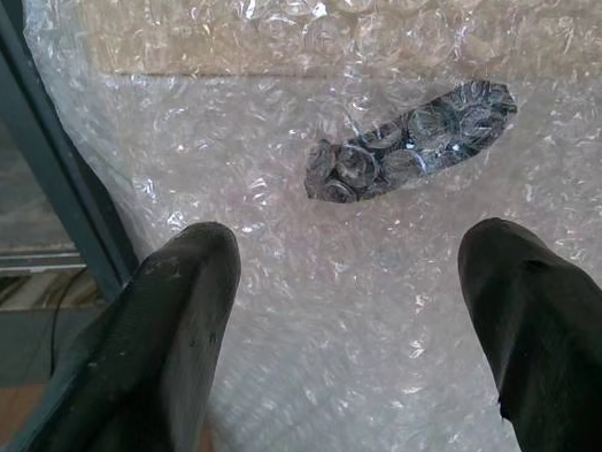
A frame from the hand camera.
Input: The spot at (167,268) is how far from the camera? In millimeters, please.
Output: 79 millimeters
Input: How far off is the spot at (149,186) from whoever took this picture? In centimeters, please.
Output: 13.6 centimeters
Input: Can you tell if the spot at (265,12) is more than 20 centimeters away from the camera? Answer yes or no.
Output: no
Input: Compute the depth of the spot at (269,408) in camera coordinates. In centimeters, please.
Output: 19.7 centimeters
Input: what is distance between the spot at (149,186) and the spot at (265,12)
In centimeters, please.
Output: 6.1 centimeters
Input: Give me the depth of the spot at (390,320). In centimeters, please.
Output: 14.6 centimeters
